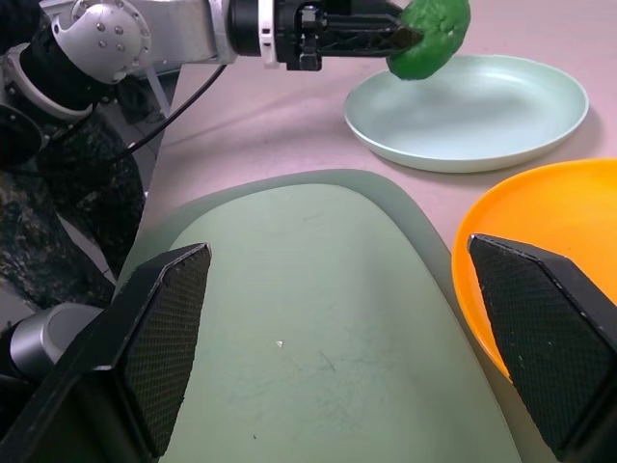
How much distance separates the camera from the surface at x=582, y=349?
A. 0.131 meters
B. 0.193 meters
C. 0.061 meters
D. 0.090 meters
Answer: C
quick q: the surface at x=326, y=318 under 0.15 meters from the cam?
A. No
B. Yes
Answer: A
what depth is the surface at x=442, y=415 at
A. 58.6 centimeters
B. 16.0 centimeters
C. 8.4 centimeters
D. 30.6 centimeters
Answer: B
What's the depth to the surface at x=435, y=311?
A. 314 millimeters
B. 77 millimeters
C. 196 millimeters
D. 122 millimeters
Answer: C
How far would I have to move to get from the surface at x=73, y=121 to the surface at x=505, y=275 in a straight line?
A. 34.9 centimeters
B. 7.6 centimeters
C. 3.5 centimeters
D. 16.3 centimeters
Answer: A
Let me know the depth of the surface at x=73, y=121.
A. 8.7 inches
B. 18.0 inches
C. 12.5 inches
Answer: C
